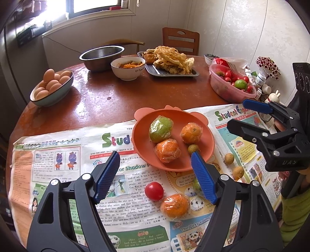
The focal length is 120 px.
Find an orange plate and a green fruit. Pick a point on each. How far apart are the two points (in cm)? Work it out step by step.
Orange plate: pixel (205, 153), depth ~ 20.8 cm
Green fruit: pixel (160, 128), depth ~ 20.3 cm
Gap across the image ~ 9.7 cm
Depth gap = 20.8 - 20.3 = 0.5 cm
Straight-line distance = sqrt(gap across the image**2 + depth gap**2) = sqrt(9.7**2 + 0.5**2) = 9.7 cm
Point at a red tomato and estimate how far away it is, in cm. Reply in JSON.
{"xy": [154, 190], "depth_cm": 15.2}
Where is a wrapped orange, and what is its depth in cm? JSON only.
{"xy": [175, 206], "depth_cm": 13.1}
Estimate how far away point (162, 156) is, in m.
0.18
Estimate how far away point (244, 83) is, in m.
0.30
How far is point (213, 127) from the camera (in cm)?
26.7
